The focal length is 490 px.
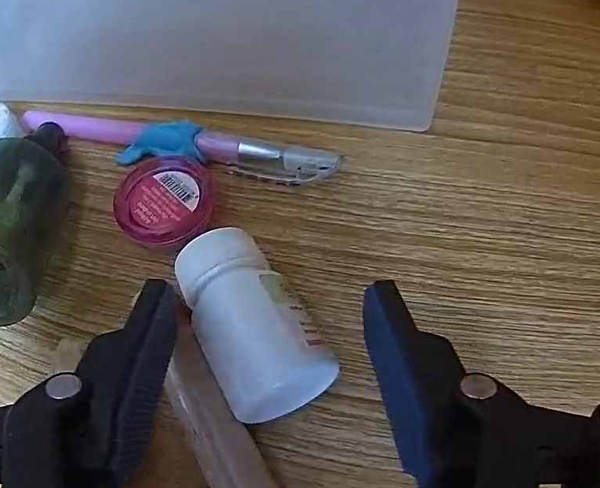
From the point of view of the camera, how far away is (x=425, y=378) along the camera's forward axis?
0.08 m

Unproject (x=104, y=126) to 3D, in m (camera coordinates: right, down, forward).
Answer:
(-0.081, -0.047, 0.186)

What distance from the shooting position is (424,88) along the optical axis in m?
0.16

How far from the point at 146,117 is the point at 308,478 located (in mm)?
156

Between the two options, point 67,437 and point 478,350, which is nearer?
point 67,437

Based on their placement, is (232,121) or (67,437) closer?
(67,437)

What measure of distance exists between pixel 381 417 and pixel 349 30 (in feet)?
0.39

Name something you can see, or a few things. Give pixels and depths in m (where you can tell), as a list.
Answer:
- pink jar (165, 197): 0.161 m
- clear plastic bin (198, 29)
- white pill bottle (261, 335): 0.115 m
- pen (120, 128): 0.184 m

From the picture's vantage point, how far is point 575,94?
0.624 feet

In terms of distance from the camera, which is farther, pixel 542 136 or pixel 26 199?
pixel 542 136

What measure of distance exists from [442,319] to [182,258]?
7.9 centimetres

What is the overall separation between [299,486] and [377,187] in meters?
0.10

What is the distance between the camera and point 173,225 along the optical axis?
154 mm

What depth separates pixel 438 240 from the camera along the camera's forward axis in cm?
15.8

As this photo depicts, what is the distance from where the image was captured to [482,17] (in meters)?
0.23

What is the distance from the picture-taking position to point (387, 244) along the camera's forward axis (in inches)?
6.24

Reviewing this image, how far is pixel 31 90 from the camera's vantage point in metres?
0.20

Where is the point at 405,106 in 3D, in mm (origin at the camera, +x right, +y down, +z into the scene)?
(40, -50, 172)
